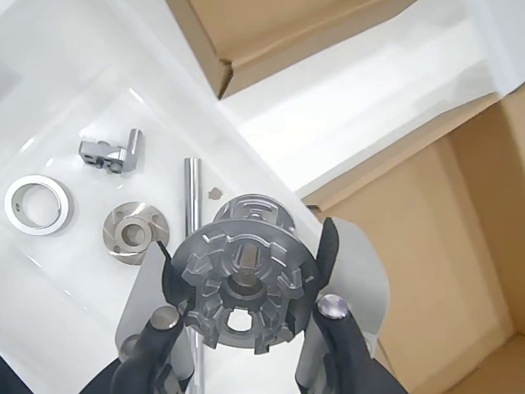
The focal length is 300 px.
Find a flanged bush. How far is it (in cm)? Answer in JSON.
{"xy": [135, 232], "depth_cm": 26.7}
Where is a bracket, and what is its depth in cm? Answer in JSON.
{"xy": [110, 153], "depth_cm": 24.8}
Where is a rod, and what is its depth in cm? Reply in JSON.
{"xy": [191, 199], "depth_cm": 28.0}
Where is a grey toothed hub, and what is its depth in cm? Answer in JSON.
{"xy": [240, 248], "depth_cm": 11.0}
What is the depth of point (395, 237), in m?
0.34
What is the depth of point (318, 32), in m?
0.23
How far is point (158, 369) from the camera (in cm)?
7.3
